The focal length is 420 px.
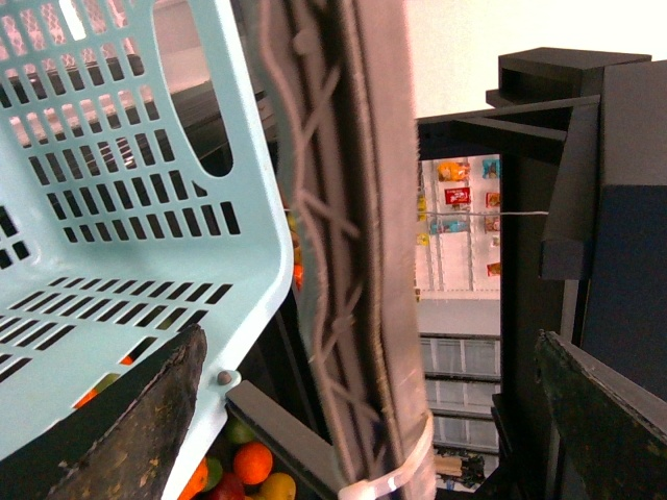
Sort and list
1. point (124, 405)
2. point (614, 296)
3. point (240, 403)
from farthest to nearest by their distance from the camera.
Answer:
point (614, 296) → point (240, 403) → point (124, 405)

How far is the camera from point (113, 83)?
26.6cm

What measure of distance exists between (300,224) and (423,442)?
0.06 meters

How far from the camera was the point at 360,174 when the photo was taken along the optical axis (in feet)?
0.23

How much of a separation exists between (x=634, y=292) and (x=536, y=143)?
281mm

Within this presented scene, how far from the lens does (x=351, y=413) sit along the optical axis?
8.5cm

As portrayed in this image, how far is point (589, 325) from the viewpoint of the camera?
28.4cm

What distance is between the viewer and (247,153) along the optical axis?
0.857ft

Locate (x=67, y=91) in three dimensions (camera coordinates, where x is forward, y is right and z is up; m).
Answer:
(0.275, -0.177, 0.109)

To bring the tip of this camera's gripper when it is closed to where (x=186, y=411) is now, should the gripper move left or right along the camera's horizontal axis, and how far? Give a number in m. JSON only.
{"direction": "left", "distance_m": 0.041}

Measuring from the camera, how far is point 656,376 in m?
0.29

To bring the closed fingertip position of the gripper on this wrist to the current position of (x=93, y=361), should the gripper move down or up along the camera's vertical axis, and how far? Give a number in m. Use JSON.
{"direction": "down", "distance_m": 0.039}

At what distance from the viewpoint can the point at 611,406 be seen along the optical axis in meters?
0.08

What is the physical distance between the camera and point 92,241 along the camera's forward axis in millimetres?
329

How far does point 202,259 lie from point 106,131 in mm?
108

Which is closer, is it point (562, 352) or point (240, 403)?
point (562, 352)

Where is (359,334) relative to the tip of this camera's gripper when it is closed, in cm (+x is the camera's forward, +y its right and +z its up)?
(-2.2, -0.4, 0.6)

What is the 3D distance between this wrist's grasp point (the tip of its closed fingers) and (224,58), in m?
0.20

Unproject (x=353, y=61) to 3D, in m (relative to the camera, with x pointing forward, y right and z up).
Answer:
(0.066, 0.003, 0.031)

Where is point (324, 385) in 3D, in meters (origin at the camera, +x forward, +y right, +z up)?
(0.082, -0.002, -0.026)

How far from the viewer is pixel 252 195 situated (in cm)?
27.6

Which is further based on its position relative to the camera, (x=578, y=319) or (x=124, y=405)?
(x=578, y=319)

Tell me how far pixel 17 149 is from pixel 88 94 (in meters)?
0.07

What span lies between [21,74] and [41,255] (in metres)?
0.13

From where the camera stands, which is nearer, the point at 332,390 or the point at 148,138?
the point at 332,390

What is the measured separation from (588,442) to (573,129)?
1.581ft

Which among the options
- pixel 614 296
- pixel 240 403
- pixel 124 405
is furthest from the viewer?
pixel 614 296
